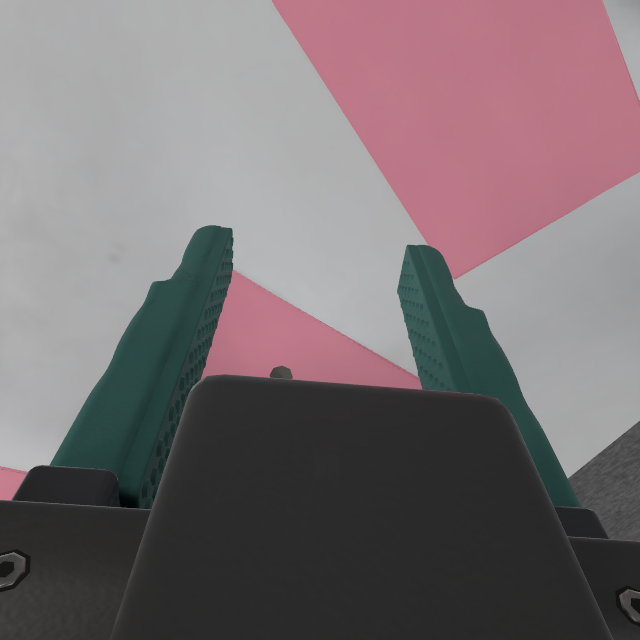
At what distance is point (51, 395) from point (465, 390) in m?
0.416

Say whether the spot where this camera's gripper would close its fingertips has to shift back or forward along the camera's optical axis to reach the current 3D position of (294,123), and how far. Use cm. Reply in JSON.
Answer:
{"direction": "forward", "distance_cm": 15.7}

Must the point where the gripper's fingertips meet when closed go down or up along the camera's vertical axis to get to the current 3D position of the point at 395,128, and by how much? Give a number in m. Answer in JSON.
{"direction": "up", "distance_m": 0.099}

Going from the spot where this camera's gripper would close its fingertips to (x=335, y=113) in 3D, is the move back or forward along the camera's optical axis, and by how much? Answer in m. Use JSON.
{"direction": "forward", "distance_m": 0.154}

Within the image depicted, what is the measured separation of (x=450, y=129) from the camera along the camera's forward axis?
327 millimetres

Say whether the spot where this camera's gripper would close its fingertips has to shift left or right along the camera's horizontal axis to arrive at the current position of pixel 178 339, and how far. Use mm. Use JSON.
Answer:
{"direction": "left", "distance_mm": 28}

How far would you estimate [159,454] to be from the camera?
0.286ft

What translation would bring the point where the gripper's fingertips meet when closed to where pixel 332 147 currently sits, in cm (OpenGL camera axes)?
(0.9, 8.9, -16.5)

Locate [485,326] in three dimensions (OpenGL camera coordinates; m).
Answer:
(0.039, -0.002, -0.126)

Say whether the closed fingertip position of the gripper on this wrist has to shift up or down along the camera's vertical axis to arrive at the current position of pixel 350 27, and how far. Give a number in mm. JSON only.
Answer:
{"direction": "up", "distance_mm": 144}

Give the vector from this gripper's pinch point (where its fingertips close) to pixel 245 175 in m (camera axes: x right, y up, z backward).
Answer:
(-0.047, 0.074, -0.174)

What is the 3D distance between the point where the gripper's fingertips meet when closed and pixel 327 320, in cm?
23.4

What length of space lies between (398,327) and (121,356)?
0.318m

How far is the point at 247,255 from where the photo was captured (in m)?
0.371

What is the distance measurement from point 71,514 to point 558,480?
7.2 cm

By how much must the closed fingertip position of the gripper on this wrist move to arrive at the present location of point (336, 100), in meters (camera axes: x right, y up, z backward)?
(0.011, 0.112, -0.150)

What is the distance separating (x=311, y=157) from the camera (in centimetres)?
33.6

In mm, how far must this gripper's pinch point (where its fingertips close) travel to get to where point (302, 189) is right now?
191

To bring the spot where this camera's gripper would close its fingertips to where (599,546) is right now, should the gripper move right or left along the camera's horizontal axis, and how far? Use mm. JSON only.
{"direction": "right", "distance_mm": 34}

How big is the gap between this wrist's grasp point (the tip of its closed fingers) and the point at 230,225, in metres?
0.206
